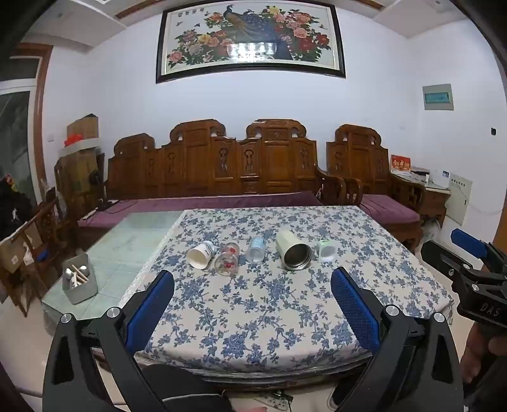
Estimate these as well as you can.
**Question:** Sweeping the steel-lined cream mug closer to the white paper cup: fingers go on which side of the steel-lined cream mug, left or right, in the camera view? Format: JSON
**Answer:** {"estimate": "right"}

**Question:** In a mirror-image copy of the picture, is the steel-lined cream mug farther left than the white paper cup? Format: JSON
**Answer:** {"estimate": "yes"}

